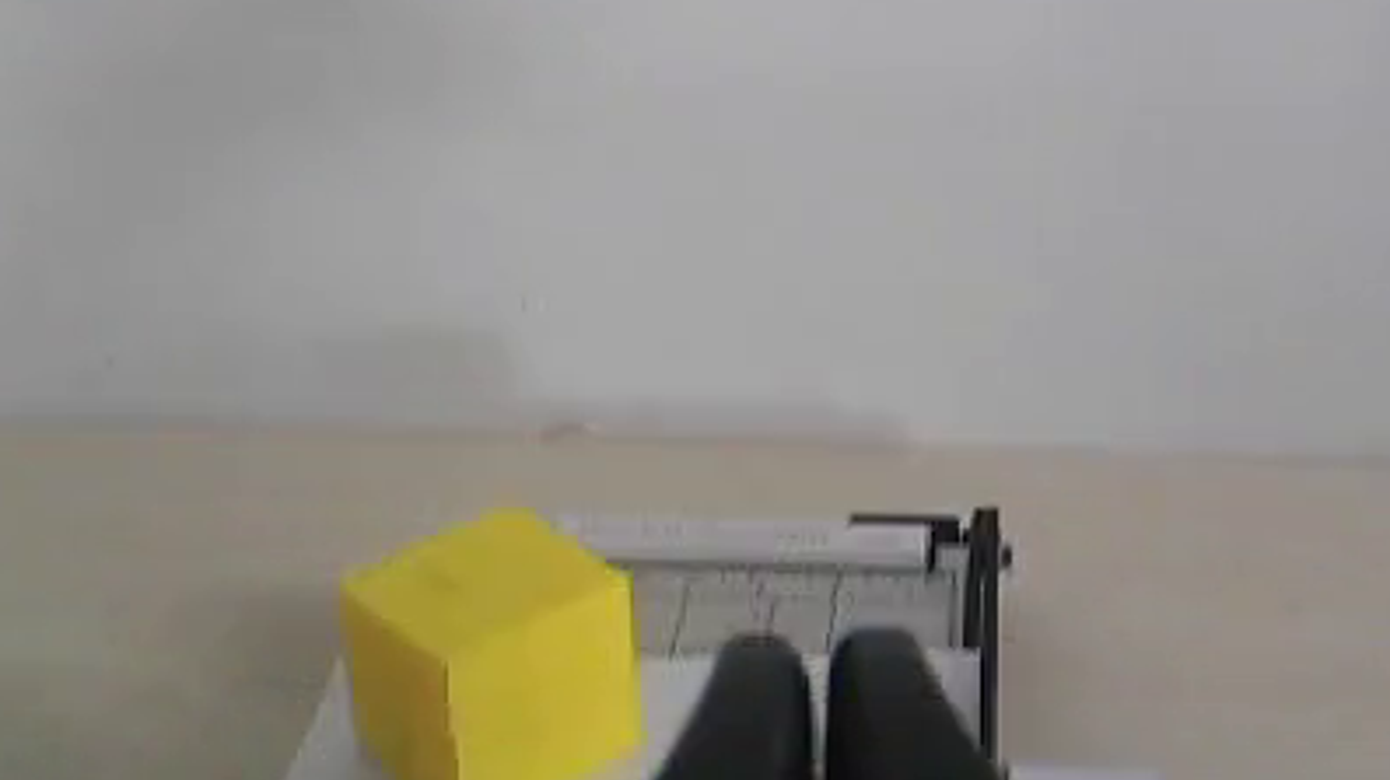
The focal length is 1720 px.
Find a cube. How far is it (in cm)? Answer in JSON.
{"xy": [491, 631], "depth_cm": 46.5}
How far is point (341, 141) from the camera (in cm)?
71.4
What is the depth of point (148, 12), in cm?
69.8
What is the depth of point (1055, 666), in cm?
59.6
